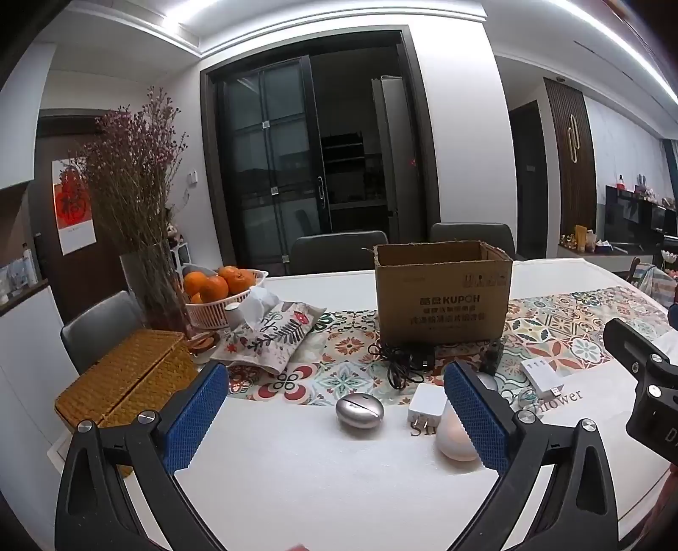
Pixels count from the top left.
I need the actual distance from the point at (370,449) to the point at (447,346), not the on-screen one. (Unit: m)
Going straight from the point at (370,449) to the point at (447,346) covers 0.24 metres.
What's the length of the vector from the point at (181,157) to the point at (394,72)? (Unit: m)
As the crow flies, the point at (181,157) to the point at (394,72) is 1.91 metres.
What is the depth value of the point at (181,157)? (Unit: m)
The point at (181,157) appears at a camera distance of 1.56 metres.
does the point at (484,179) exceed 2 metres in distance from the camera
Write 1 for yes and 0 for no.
0
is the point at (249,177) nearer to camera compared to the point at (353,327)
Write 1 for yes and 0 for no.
0
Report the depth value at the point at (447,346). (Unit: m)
In camera coordinates, the point at (447,346) has a depth of 0.42 metres.
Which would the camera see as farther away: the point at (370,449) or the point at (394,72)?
Of the point at (370,449) and the point at (394,72), the one sitting further away is the point at (394,72).
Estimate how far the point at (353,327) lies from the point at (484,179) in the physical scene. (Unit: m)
A string stretched from the point at (484,179) to the point at (353,327) would measure 1.48 metres.
